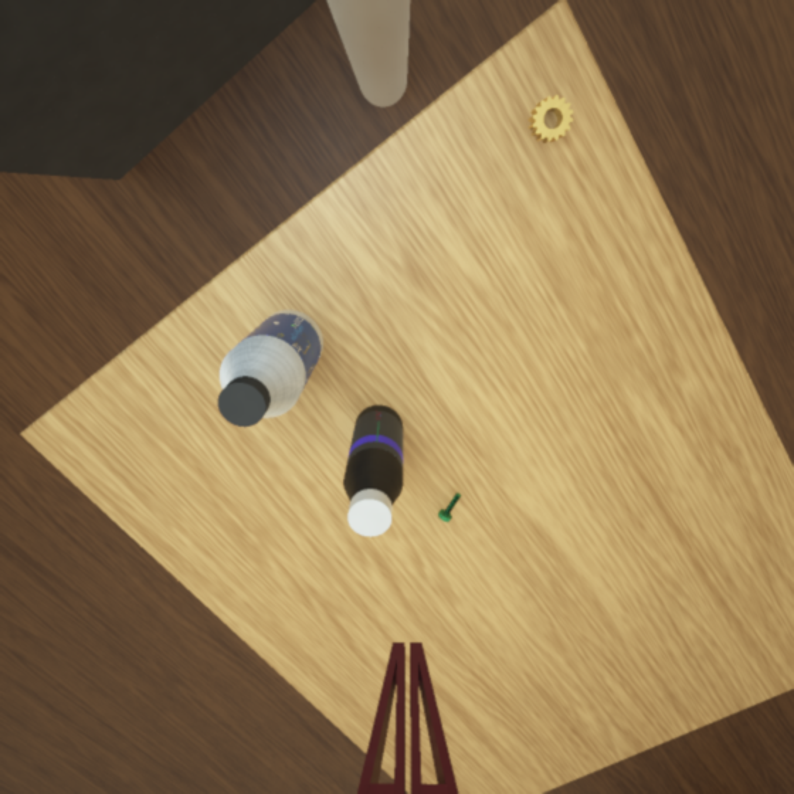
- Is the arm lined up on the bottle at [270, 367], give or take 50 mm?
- No.
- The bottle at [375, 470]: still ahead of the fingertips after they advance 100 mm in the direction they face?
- Yes.
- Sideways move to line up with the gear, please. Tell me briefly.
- 115 mm right or so.
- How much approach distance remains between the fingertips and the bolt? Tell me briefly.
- About 356 mm, forward only.
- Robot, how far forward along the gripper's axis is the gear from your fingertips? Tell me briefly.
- Close to 347 mm.
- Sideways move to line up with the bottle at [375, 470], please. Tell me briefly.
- Roughly 22 mm left for the bottle at [375, 470].
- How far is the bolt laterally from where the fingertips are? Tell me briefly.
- Maybe 43 mm right.
